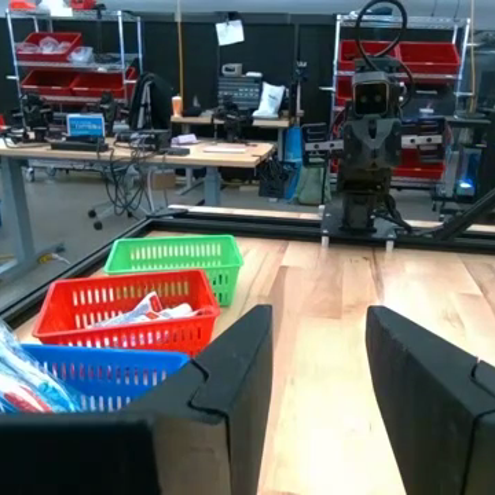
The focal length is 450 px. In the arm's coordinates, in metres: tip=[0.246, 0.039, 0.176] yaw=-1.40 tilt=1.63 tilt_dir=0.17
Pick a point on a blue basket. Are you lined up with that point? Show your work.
Blue basket: pixel (110, 376)
Going straight down, the gripper lands: below the image
Offset right in the image ~ -0.136 m
Offset up in the image ~ 0.197 m
Image right, in the arm's axes = (cos(yaw), sin(yaw)) = (cos(-1.40), sin(-1.40)) = (0.170, -0.985)
Image up, in the arm's axes = (-sin(yaw), cos(yaw)) = (0.985, 0.170)
Move = offset right * image right + offset up * image up = -0.136 * (0.170, -0.985) + 0.197 * (0.985, 0.170) = (0.171, 0.167) m
Goal = tip + move = (0.246, 0.039) + (0.171, 0.167) = (0.417, 0.206) m
Distance to move = sqrt(0.171**2 + 0.167**2) = 0.239 m
Lined up (within 0.02 m)? 0.239 >= 0.02, so no
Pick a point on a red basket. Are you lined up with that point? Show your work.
Red basket: pixel (83, 300)
Going straight down, the gripper lands: below the image
Offset right in the image ~ -0.212 m
Offset up in the image ~ 0.326 m
Image right, in the arm's axes = (cos(yaw), sin(yaw)) = (cos(-1.40), sin(-1.40)) = (0.170, -0.985)
Image up, in the arm's axes = (-sin(yaw), cos(yaw)) = (0.985, 0.170)
Move = offset right * image right + offset up * image up = -0.212 * (0.170, -0.985) + 0.326 * (0.985, 0.170) = (0.285, 0.264) m
Goal = tip + move = (0.246, 0.039) + (0.285, 0.264) = (0.531, 0.303) m
Distance to move = sqrt(0.285**2 + 0.264**2) = 0.388 m
Lined up (within 0.02 m)? 0.388 >= 0.02, so no
